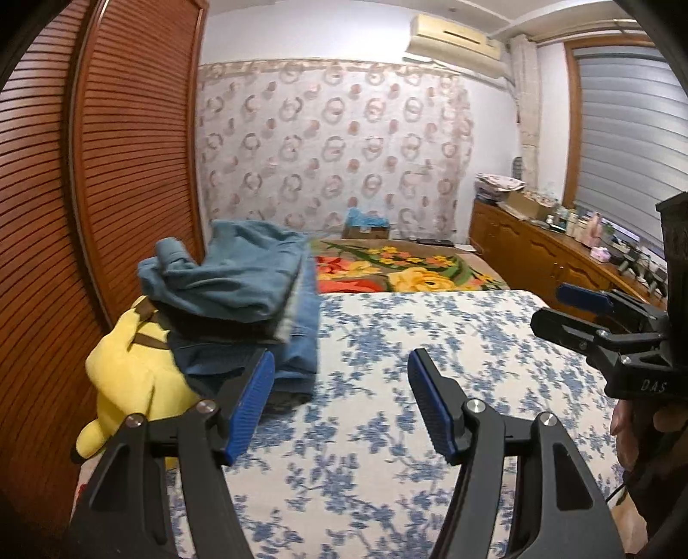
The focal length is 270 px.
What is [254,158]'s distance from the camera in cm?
182.9

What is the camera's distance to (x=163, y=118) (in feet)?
2.238

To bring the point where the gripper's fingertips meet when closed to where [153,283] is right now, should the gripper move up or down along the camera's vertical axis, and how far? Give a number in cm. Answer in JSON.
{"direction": "up", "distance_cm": 3.7}

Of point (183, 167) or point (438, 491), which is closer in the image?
point (438, 491)

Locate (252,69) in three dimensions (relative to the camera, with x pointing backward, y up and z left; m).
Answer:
(-1.462, 1.687, 0.701)

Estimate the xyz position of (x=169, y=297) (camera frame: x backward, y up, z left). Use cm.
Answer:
(-21.0, -1.1, 16.2)

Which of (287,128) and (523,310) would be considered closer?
(523,310)

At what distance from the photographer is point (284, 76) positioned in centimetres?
152.8

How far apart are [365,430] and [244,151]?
6.929 ft

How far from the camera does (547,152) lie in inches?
57.54

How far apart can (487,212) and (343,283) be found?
1.607 meters

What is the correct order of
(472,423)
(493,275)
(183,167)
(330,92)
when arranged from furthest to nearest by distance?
(330,92)
(493,275)
(183,167)
(472,423)

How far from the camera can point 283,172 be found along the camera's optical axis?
1914 mm

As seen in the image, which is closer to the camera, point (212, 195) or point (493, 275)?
point (493, 275)

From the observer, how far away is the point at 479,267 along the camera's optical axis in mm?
1334

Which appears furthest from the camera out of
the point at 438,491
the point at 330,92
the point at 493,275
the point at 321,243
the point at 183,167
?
the point at 330,92

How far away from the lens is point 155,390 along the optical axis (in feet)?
1.198

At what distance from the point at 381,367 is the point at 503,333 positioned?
0.242m

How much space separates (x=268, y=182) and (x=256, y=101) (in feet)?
2.265

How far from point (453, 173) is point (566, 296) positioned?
215.8 centimetres

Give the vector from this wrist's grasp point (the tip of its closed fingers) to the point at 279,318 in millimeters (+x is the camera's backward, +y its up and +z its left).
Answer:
(-113, 4, 59)

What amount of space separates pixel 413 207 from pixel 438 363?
1.977 m

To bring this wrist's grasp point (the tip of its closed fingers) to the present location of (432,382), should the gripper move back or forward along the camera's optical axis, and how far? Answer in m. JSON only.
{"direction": "back", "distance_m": 0.040}

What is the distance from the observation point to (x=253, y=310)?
207mm

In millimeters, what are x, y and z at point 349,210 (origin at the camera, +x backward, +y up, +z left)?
(-2116, 614, -58)

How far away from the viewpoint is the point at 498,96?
5.313 feet

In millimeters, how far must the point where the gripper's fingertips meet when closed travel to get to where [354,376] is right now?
210
